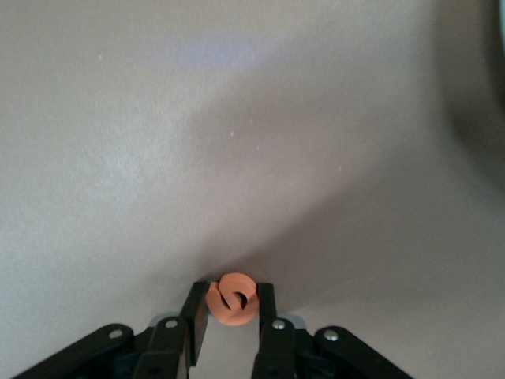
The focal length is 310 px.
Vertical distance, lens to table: 14.4 centimeters
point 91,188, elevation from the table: 0.0 centimeters
